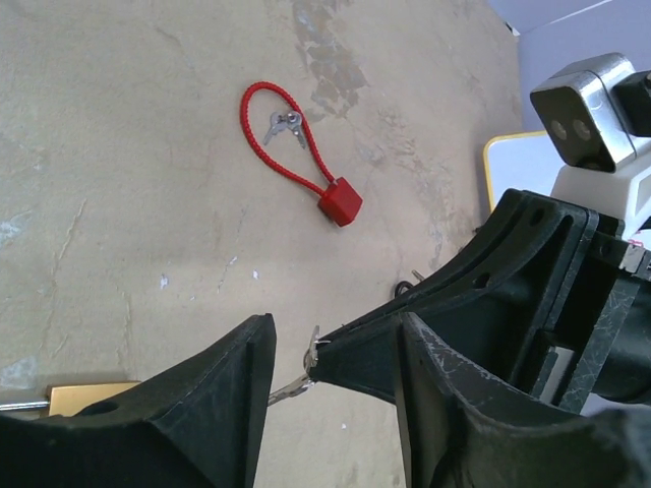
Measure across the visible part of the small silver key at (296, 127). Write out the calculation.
Real size ≈ 3.1 cm
Edges: (291, 111), (303, 148)
Apparent size = sqrt((303 - 291)^2 + (148 - 111)^2) = 39 px
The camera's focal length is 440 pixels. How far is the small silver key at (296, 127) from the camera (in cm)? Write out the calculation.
Depth = focal length * real size / apparent size = 440 * 3.1 / 39 = 35.0 cm
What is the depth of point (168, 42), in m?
0.287
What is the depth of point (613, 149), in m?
0.165
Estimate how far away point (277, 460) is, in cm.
33.0
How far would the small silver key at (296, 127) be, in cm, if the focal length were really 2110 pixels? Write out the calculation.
Depth = focal length * real size / apparent size = 2110 * 3.1 / 39 = 167.7 cm
